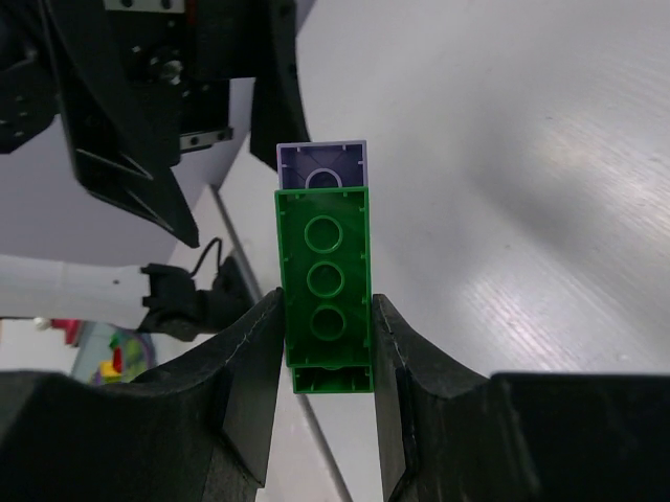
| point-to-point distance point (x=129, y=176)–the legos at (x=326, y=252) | 119 millimeters |
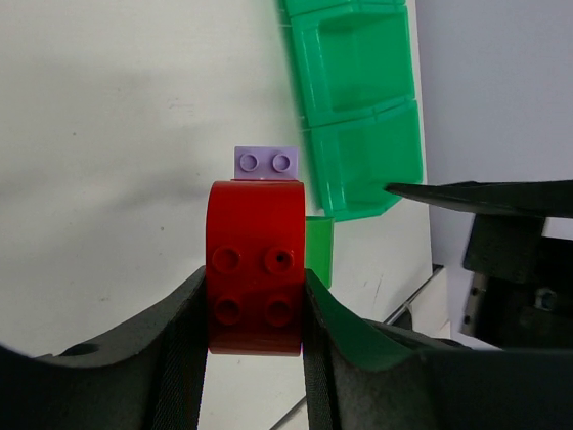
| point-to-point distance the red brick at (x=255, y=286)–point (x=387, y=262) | 597 millimeters |
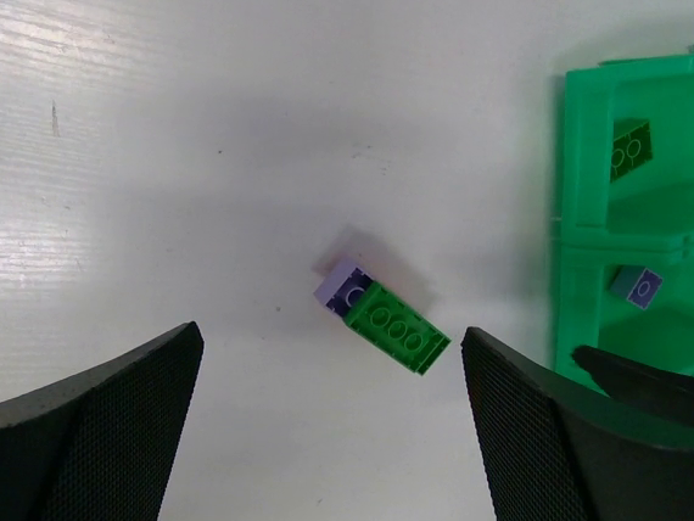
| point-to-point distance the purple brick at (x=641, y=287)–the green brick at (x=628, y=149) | 124 millimeters |
